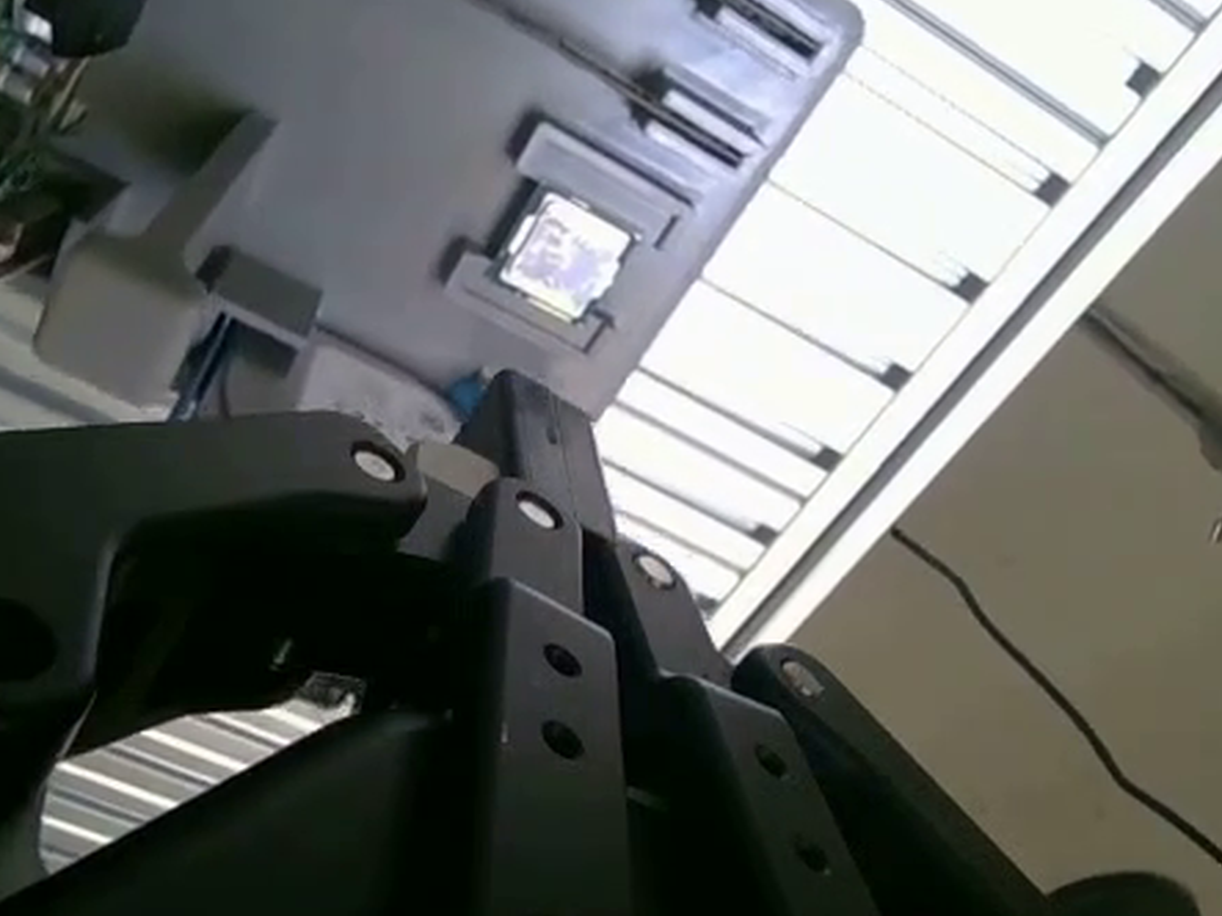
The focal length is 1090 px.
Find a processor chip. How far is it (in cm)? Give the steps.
Pixel: (564, 252)
Edges: (517, 230), (611, 283)
Size in pixels = √((611 - 517)² + (283 - 230)²) = 108 px
Actual size ≈ 3.5 cm
Distance from the camera = focal length · actual size / size in pixels = 1090 · 3.5 / 108 = 35.3 cm
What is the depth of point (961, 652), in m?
1.508
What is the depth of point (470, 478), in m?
0.132
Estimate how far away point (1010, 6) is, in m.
0.326
